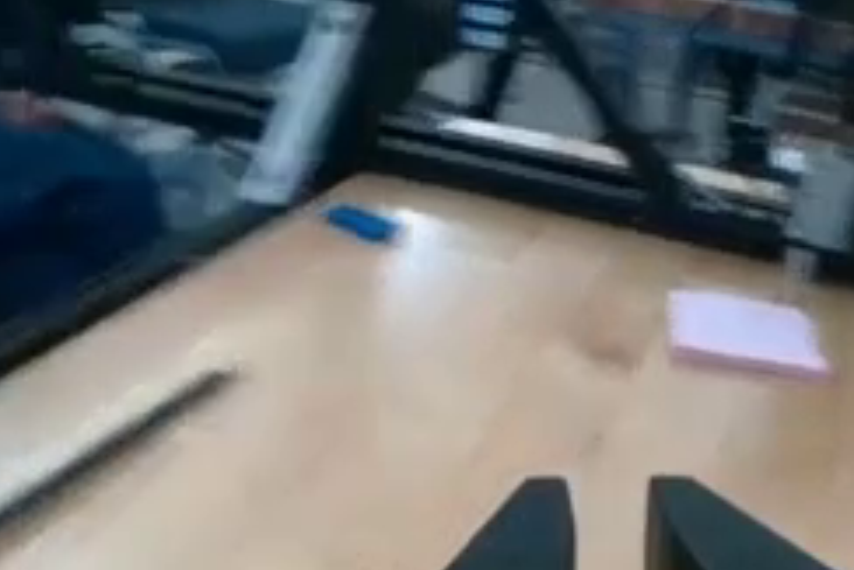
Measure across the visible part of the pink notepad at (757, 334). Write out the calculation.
Real span ≈ 8.0 cm
Opposite edges: (669, 321), (818, 343)
Span in the image = √((818 - 669)² + (343 - 321)²) = 151 px
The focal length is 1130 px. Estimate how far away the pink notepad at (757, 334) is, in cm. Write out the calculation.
Depth = focal length · real span / span in the image = 1130 · 8.0 / 151 = 59.9 cm
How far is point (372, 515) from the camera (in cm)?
40.9
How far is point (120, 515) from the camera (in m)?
0.389
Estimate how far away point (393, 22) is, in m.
0.754
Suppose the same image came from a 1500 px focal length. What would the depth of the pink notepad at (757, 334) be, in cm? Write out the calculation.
Depth = focal length · real span / span in the image = 1500 · 8.0 / 151 = 79.5 cm
